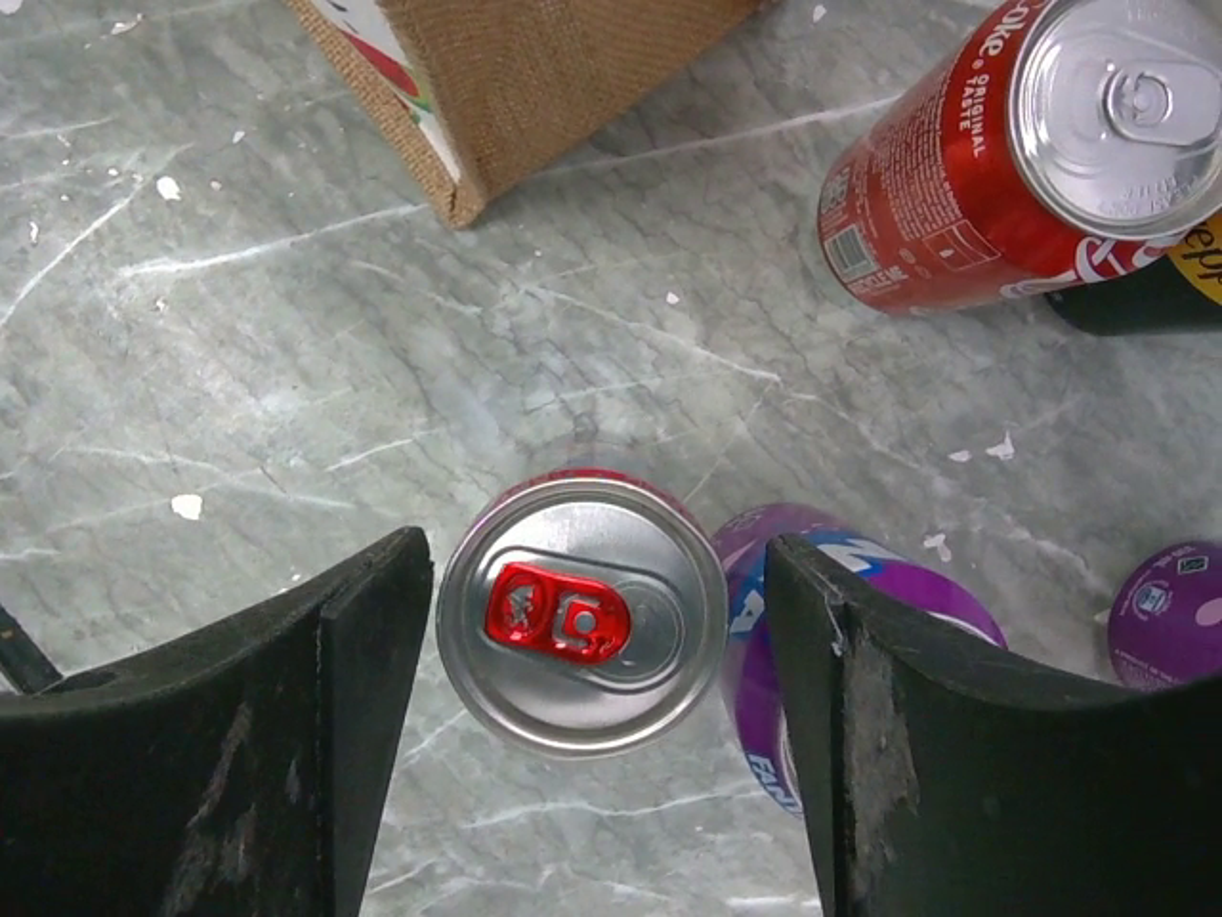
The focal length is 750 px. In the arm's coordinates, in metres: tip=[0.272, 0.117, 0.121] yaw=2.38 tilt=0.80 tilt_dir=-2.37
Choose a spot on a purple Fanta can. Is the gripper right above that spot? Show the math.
Purple Fanta can: at (749, 673)
Where the gripper would land: (609, 537)
Gap right in the picture ≈ 0.032 m
Gap up in the picture ≈ -0.035 m
Picture right, in the arm's axes = (cos(yaw), sin(yaw)) = (cos(2.38), sin(2.38)) = (-0.724, 0.690)
Picture up, in the arm's axes = (-sin(yaw), cos(yaw)) = (-0.690, -0.724)
Move = gap right · picture right + gap up · picture up = 0.032 · (-0.724, 0.690) + (-0.035) · (-0.690, -0.724) = (0.001, 0.047) m
Goal = tip + move = (0.272, 0.117) + (0.001, 0.047) = (0.273, 0.164) m
Length of the move = √(0.001² + 0.047²) = 0.047 m
Lined up (within 0.02 m)? 0.047 ≥ 0.02, so no
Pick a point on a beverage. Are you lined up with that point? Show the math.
Beverage: at (583, 587)
Where the gripper would land: (609, 537)
Gap right in the picture ≈ -0.005 m
Gap up in the picture ≈ -0.005 m
Picture right, in the arm's axes = (cos(yaw), sin(yaw)) = (cos(2.38), sin(2.38)) = (-0.724, 0.690)
Picture up, in the arm's axes = (-sin(yaw), cos(yaw)) = (-0.690, -0.724)
Move = gap right · picture right + gap up · picture up = -0.005 · (-0.724, 0.690) + (-0.005) · (-0.690, -0.724) = (0.007, 0.000) m
Goal = tip + move = (0.272, 0.117) + (0.007, 0.000) = (0.279, 0.117) m
Length of the move = √(0.007² + 0.000²) = 0.007 m
Lined up (within 0.02 m)? 0.007 < 0.02, so yes
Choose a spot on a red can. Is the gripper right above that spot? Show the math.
Red can: at (1045, 163)
Where the gripper would land: (609, 537)
Gap right in the picture ≈ 0.087 m
Gap up in the picture ≈ 0.074 m
Picture right, in the arm's axes = (cos(yaw), sin(yaw)) = (cos(2.38), sin(2.38)) = (-0.724, 0.690)
Picture up, in the arm's axes = (-sin(yaw), cos(yaw)) = (-0.690, -0.724)
Move = gap right · picture right + gap up · picture up = 0.087 · (-0.724, 0.690) + 0.074 · (-0.690, -0.724) = (-0.114, 0.006) m
Goal = tip + move = (0.272, 0.117) + (-0.114, 0.006) = (0.158, 0.123) m
Length of the move = √((-0.114)² + 0.006²) = 0.114 m
Lined up (within 0.02 m)? 0.114 ≥ 0.02, so no
